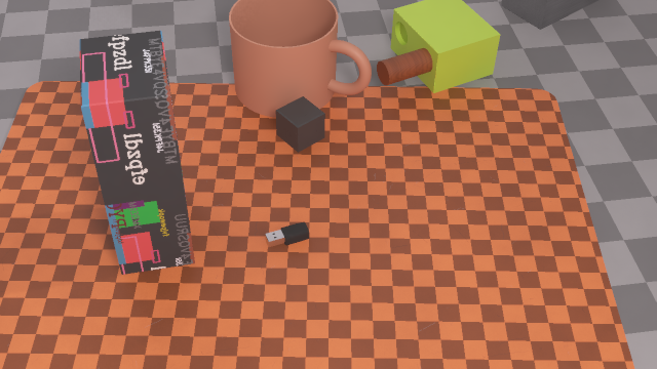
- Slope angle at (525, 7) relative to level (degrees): 90
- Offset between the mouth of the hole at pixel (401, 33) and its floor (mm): 5
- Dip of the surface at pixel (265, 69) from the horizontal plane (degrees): 89
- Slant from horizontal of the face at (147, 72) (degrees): 0
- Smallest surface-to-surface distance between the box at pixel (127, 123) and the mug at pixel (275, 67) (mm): 108
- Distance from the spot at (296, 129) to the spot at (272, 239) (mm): 101
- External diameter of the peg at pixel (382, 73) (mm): 21
